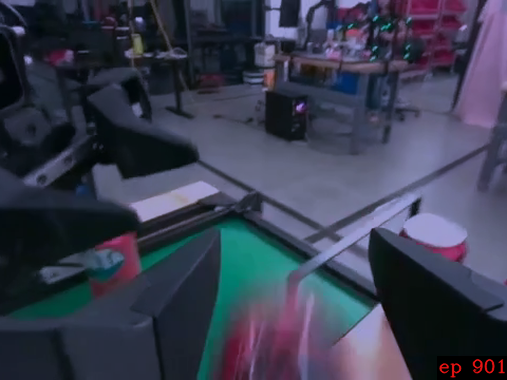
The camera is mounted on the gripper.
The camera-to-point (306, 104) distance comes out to 12 feet.
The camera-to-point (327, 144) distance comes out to 11 feet.
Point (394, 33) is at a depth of 11 feet.
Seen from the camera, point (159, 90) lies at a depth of 16 feet.
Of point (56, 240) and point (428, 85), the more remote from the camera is point (428, 85).
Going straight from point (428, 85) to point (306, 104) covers 10 feet.
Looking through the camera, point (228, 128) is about 13 feet away.
